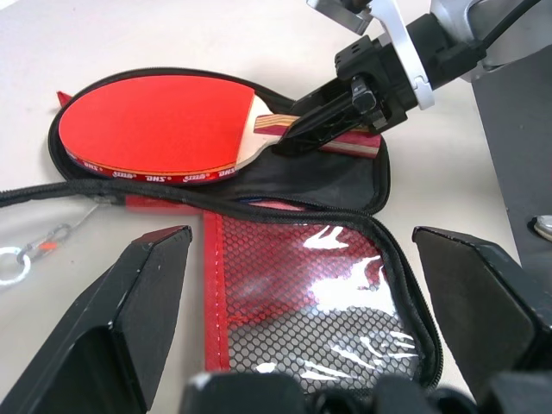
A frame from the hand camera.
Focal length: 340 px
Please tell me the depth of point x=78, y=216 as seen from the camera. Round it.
About 0.21 meters
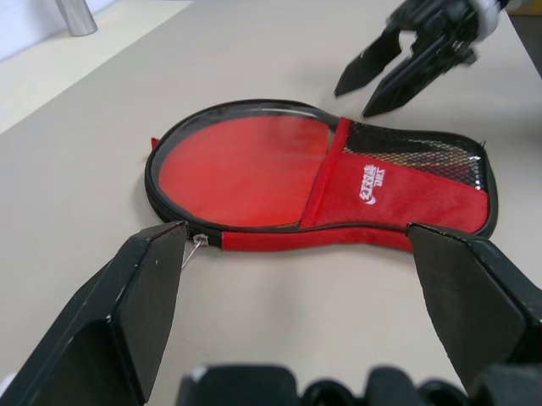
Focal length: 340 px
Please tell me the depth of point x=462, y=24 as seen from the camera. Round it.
About 0.23 meters
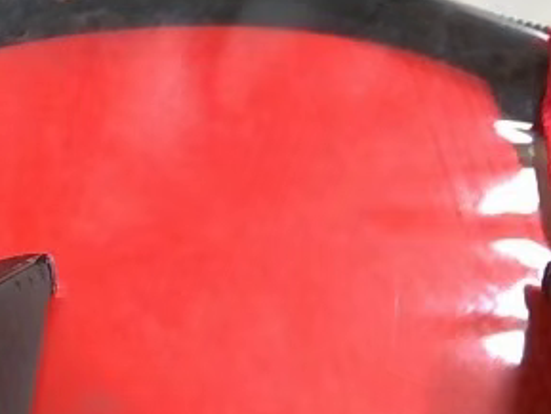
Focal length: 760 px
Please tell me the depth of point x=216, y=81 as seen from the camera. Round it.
About 0.12 meters
